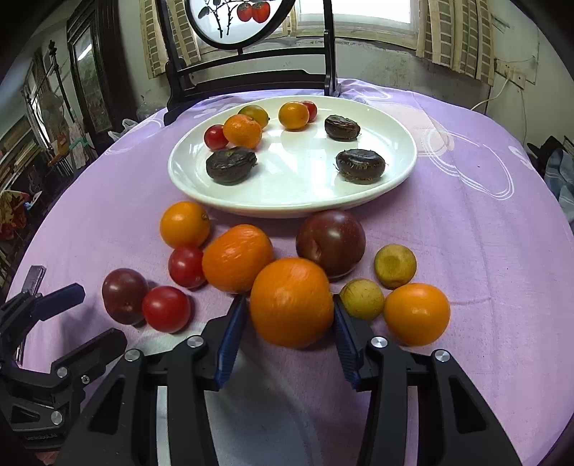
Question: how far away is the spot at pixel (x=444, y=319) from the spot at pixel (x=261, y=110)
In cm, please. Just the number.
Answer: 28.3

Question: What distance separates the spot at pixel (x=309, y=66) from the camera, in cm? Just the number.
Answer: 75.2

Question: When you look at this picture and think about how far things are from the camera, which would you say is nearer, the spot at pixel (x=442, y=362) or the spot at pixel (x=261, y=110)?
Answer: spot at pixel (x=442, y=362)

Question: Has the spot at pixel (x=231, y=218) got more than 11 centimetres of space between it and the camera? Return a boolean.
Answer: true

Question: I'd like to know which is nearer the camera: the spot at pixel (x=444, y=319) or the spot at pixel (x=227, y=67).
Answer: spot at pixel (x=444, y=319)

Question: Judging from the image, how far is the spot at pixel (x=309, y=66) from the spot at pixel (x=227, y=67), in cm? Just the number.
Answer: 41.9

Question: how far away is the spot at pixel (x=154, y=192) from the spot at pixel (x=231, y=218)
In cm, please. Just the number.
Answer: 12.2

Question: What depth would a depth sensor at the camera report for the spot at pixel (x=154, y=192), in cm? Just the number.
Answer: 21.6

